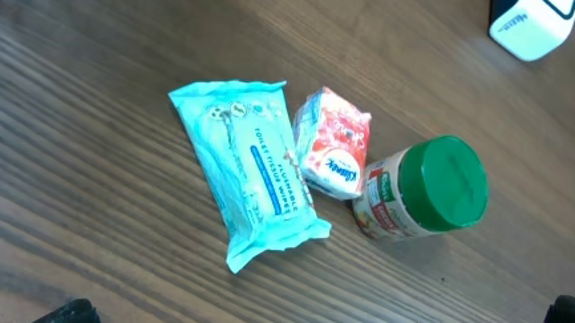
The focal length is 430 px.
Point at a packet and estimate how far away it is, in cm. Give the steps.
Location: (331, 124)
Endpoints: (323, 191), (336, 94)
Span in pixels = √((336 - 323)² + (191 - 94)²) = 98 px
True span ≈ 7.5 cm
Distance = focal length × true span / span in pixels = 430 × 7.5 / 98 = 32.9 cm
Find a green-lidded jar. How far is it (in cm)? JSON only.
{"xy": [422, 200], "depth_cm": 28.5}
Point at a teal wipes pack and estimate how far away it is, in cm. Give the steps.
Location: (234, 113)
Endpoints: (224, 81), (282, 249)
Span in pixels = √((282 - 224)² + (249 - 81)²) = 178 px
True span ≈ 12.0 cm
Distance = focal length × true span / span in pixels = 430 × 12.0 / 178 = 29.0 cm
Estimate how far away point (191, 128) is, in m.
0.278
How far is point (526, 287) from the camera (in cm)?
44.3
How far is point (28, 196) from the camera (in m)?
0.237
